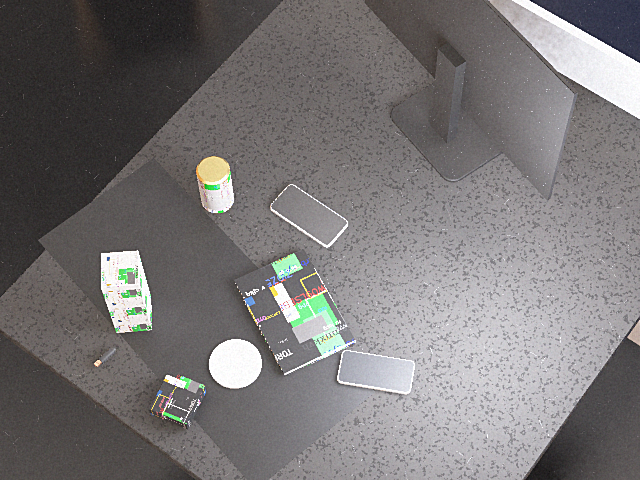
How far is the spot at 523,458 located from the phone at 376,372 (cm)? Answer: The distance is about 32 centimeters.
Estimate the camera's range to the phone at 376,372. (Unit: cm) Answer: About 267 centimeters.
depth of the box at 126,291
(Unit: cm) Answer: Depth: 257 centimeters.
Looking at this photo, what's the depth of the monitor at 480,84 (cm)? Answer: Maybe 268 centimeters.
Which has the larger distance to the camera, the coaster at 235,363 or the spot at 30,455? Answer: I think the spot at 30,455.
Report the depth value at the spot at 291,197. (Unit: cm) Answer: Somewhere near 285 centimeters.
how far away is the spot at 94,445 from the camera in this shot
(Unit: cm) Answer: Roughly 357 centimeters from the viewpoint.
Distance of the spot at 142,447 from the lens (cm)? Answer: Close to 357 centimeters.
